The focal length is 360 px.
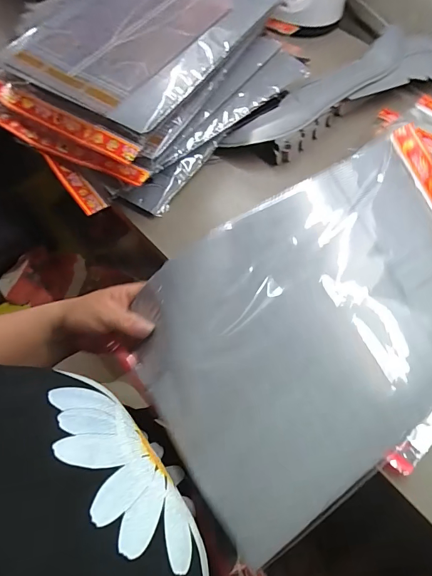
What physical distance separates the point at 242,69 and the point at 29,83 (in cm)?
31.6

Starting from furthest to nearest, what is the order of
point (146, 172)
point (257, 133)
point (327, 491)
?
point (257, 133), point (146, 172), point (327, 491)

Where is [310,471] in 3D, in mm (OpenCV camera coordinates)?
(89, 171, 303)

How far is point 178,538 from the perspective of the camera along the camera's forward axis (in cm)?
22.1

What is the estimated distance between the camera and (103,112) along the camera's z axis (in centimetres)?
50.9

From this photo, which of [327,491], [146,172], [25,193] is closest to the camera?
[327,491]

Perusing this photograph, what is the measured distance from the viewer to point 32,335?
15.56 inches

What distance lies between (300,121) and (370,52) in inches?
9.10

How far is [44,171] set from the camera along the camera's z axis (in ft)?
5.063

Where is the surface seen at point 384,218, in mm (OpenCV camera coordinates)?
(191, -75, 391)

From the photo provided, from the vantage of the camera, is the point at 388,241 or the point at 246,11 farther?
the point at 246,11

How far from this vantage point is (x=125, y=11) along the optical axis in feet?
2.101

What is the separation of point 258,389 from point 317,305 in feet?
0.328

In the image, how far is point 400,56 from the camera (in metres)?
0.654

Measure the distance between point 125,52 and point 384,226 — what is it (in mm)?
451

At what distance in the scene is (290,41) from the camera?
71.3 centimetres

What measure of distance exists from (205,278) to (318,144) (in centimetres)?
39.3

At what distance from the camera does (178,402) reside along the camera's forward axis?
328mm

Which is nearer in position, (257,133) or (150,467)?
(150,467)

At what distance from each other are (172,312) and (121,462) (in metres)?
0.148

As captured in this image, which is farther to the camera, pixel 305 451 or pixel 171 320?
pixel 171 320

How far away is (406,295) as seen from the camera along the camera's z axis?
37.4 centimetres

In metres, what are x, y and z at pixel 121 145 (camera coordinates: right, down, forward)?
(-0.116, -0.177, 0.501)
